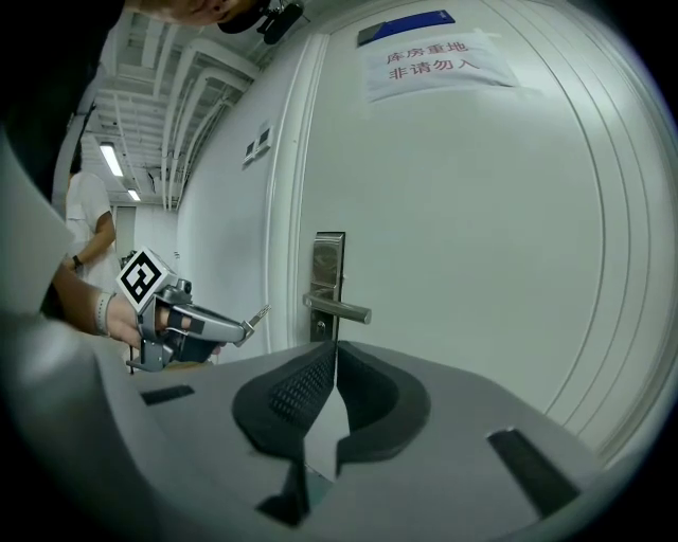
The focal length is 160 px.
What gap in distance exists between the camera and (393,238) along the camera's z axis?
0.25 metres

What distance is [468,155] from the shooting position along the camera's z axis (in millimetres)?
174

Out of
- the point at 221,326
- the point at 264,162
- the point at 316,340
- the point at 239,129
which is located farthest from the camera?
the point at 239,129

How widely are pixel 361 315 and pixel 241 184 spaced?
703 millimetres

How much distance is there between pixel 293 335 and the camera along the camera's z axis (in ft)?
1.31

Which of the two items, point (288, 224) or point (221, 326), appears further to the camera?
point (288, 224)

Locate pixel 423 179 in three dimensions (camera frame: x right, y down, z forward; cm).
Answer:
(13.3, -13.6, 21.9)

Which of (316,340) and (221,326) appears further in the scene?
(316,340)

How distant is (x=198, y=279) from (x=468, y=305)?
5.320ft

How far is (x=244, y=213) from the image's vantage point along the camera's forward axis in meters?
0.54

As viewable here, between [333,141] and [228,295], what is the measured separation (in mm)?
743

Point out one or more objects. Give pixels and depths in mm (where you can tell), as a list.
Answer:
- paper notice [435, 61]
- handle [341, 310]: 247 mm
- key [257, 314]

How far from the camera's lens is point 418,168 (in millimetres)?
220

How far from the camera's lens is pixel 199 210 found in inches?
42.72

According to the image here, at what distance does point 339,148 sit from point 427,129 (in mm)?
181

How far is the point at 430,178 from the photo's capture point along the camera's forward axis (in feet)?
0.70

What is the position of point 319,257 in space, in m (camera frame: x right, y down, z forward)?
(-0.041, -0.015, 0.329)

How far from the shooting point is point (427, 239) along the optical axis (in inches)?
8.74
